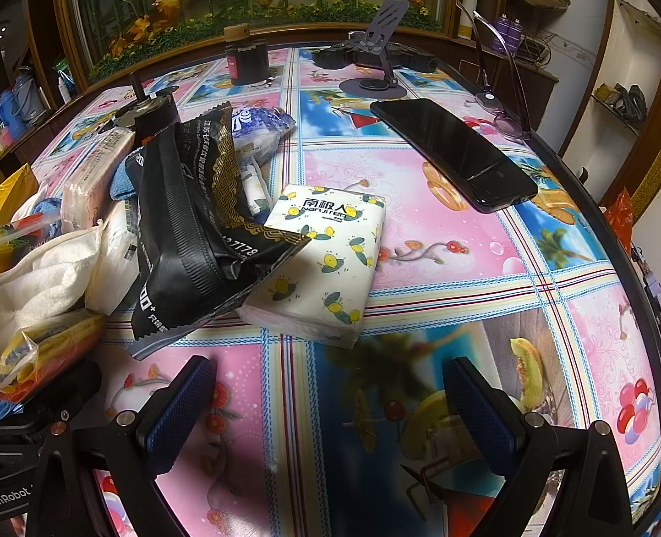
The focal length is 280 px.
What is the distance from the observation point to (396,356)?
0.384ft

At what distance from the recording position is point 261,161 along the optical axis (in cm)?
18.8

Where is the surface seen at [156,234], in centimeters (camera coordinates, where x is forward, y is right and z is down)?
(8.3, -5.9, -1.2)

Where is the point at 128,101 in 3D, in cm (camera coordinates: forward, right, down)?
(36.5, -38.7, -32.7)

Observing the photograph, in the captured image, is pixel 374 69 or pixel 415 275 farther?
pixel 374 69

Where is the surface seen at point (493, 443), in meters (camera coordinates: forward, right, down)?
(0.063, 0.050, 0.053)

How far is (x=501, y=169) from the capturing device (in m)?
0.185

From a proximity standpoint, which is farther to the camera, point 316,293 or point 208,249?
point 316,293

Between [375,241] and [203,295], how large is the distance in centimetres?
7.8

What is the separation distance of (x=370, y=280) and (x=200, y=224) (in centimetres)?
7.0

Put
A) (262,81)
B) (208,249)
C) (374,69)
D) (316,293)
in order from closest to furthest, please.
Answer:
(208,249) → (316,293) → (262,81) → (374,69)

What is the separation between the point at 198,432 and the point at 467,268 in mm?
157

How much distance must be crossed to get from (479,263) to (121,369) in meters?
0.204

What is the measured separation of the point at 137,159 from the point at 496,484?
0.237 metres

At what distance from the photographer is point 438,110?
23.9cm

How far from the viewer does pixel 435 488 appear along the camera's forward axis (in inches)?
3.23

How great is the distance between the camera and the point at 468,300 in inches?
5.19

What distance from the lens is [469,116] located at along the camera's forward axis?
25.8 cm

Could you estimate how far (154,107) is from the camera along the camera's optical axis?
16.0cm

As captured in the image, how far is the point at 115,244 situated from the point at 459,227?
0.190 meters

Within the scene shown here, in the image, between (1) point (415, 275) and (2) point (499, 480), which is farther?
(1) point (415, 275)

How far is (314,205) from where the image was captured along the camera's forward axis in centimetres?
13.3

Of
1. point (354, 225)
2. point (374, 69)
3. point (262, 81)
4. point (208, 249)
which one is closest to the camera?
point (208, 249)
